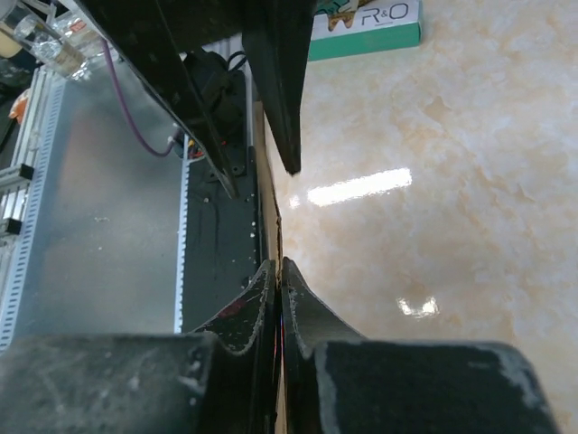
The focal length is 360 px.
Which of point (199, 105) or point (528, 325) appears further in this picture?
point (528, 325)

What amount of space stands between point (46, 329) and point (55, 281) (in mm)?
80

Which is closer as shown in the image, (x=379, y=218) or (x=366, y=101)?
(x=379, y=218)

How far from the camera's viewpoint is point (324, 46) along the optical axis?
52.2 cm

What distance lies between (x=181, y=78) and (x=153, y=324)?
0.45m

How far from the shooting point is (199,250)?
0.51 meters

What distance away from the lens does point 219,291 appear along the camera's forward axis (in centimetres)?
48.2

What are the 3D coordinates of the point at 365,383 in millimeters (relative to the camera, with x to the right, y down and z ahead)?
(7, 15, 31)

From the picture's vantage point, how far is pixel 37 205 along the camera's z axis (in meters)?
0.69

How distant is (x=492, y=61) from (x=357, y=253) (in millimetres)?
298

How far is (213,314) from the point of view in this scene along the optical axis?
18.67 inches

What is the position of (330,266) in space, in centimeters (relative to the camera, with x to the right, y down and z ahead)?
(5.2, 5.7, 44.1)

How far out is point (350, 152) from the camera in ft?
1.57

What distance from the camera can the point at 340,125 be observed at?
50.0 centimetres

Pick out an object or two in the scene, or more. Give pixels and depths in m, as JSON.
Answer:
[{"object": "thin sheet", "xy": [269, 194], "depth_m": 0.511}]

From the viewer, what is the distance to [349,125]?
0.49 m

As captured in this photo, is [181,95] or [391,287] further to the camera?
[391,287]

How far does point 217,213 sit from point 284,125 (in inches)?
14.71
